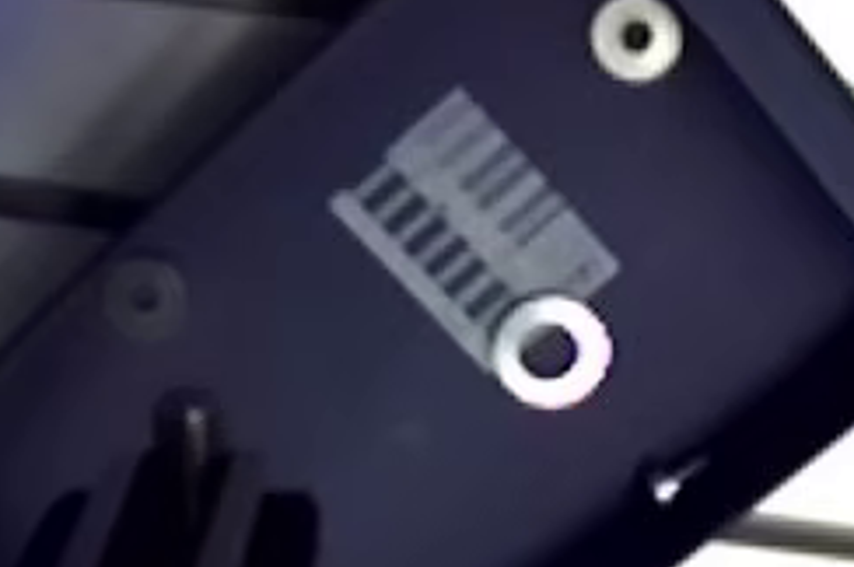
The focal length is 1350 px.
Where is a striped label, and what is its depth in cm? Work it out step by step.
Pixel: (456, 215)
Endpoints: (395, 145), (526, 295)
Size in the image = √((526 - 395)² + (295 - 145)²) = 199 px
True size ≈ 4.1 cm
Distance from the camera = focal length × true size / size in the image = 1350 × 4.1 / 199 = 27.8 cm
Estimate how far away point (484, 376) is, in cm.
28.3
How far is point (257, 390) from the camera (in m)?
0.283
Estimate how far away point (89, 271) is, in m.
0.251
